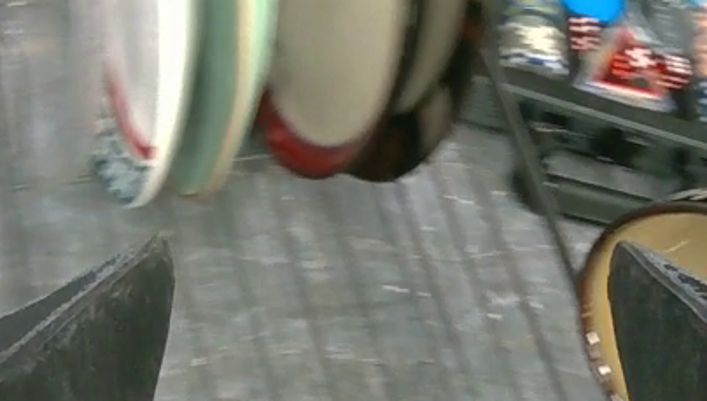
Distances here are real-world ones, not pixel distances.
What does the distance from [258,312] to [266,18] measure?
0.175 meters

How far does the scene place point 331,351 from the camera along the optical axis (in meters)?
0.417

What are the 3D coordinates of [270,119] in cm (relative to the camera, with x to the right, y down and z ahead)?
(-4.6, -4.6, 43.1)

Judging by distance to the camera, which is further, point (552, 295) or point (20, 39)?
point (552, 295)

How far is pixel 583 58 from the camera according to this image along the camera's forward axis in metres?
0.490

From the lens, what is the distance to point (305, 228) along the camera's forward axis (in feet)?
1.445

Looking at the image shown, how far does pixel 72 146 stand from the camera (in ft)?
1.371

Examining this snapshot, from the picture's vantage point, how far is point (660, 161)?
501mm

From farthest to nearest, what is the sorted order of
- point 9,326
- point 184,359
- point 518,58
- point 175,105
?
point 518,58 → point 184,359 → point 175,105 → point 9,326

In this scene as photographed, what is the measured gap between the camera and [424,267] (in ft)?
1.492

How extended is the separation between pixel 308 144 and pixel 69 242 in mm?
132

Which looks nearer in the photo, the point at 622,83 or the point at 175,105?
the point at 175,105

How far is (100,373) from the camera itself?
11.5cm

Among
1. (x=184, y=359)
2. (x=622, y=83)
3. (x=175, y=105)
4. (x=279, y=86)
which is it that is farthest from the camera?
(x=622, y=83)

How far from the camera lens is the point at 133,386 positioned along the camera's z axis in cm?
13.0

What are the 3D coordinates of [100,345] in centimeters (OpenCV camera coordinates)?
(-3.7, 2.1, 11.5)

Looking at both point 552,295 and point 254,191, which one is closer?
point 254,191

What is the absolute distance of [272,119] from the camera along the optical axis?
43.1 centimetres

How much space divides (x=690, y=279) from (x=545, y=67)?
35.7 centimetres

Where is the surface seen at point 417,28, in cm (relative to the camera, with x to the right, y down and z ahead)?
(2.8, -7.5, 32.6)

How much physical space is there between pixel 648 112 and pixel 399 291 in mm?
205

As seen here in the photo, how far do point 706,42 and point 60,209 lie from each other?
1.432 feet

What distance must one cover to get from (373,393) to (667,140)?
0.252 meters
